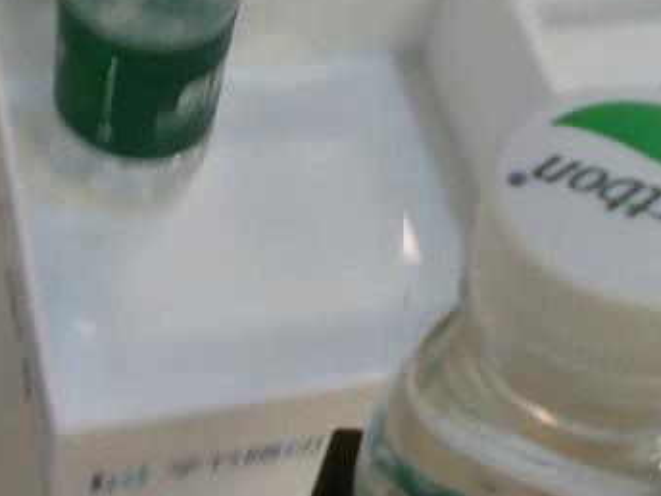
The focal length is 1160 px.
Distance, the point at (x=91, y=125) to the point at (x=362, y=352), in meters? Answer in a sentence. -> The point at (x=91, y=125) and the point at (x=362, y=352) sit about 0.127m from each other.
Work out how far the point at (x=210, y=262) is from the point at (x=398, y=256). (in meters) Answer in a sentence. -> The real-world distance between the point at (x=210, y=262) and the point at (x=398, y=256) is approximately 0.074m.
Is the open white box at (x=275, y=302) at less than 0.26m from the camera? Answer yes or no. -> No.
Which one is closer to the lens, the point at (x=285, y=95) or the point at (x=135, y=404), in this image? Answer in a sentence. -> Of the point at (x=135, y=404) and the point at (x=285, y=95), the one nearer the lens is the point at (x=135, y=404).
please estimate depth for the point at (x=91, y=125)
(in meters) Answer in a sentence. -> Looking through the camera, the point at (x=91, y=125) is about 0.397m away.
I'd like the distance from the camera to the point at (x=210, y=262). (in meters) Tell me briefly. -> The point at (x=210, y=262) is at a depth of 0.440m.
